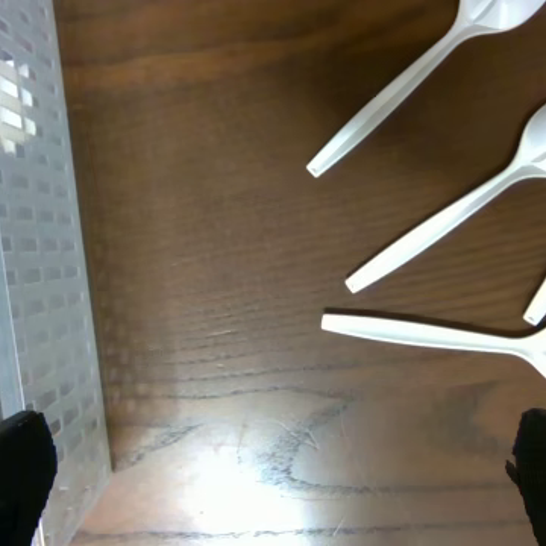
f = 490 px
**Where does the white spoon at [480, 21] sit laterally compared with the fingertips? [cm]**
right by 10.1

**How far vertically does the white spoon at [480, 21] sit from the gripper's forward line, in the gripper's own frame? [cm]**
up by 8.3

